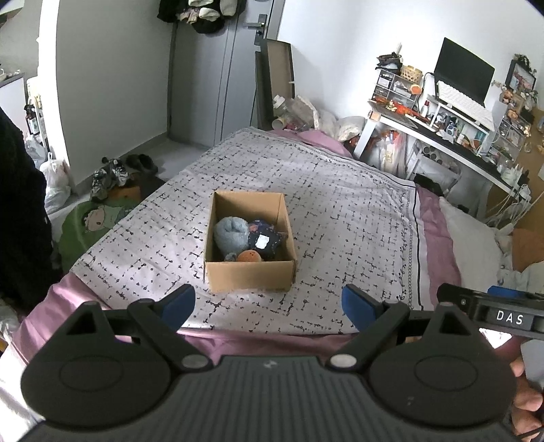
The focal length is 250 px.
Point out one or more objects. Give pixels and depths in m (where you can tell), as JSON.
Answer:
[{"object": "patterned bedspread", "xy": [340, 218], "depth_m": 0.655}, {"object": "grey-blue plush", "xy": [231, 233], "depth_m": 0.476}, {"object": "open cardboard box", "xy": [250, 275], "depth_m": 0.416}, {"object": "small orange plush", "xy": [250, 257]}, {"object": "white tag", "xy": [264, 238], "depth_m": 0.448}]

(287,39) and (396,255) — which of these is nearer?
(396,255)

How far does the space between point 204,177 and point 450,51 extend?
1.341 metres

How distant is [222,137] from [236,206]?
4.227ft

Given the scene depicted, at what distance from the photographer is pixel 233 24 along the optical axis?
1162 millimetres

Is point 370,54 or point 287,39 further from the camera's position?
point 287,39

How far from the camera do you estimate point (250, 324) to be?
1.316ft

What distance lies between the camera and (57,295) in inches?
13.83

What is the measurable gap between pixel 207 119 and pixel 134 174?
0.645 m

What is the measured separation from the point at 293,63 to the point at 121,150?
121.7 centimetres

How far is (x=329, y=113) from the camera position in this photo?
121.0 centimetres

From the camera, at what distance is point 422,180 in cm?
126.7

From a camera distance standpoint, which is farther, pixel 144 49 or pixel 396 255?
pixel 144 49

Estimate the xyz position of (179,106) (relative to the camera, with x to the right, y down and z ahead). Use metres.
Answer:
(-0.666, -0.891, 1.646)

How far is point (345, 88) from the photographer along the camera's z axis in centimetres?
119.8

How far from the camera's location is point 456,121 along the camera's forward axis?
101.1 centimetres

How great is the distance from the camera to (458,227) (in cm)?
76.6

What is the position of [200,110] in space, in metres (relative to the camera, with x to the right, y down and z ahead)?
(-0.482, -0.821, 1.611)
